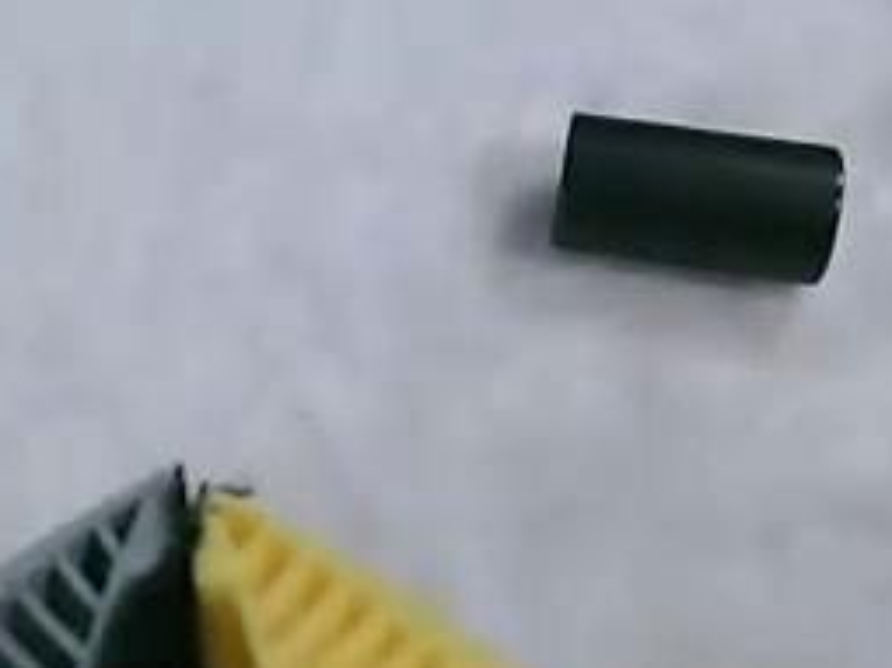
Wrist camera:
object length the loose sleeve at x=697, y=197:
32 millimetres
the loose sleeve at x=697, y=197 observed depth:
185 millimetres
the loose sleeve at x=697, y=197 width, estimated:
17 millimetres
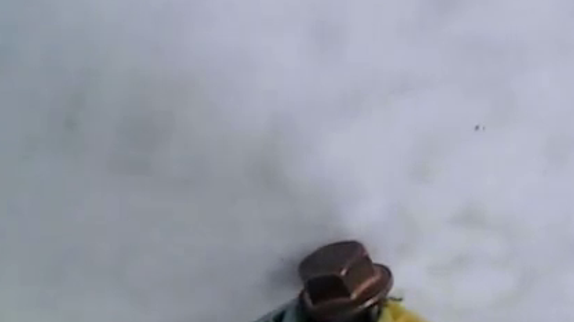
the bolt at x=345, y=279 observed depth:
114 millimetres
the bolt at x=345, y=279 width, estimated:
16 millimetres
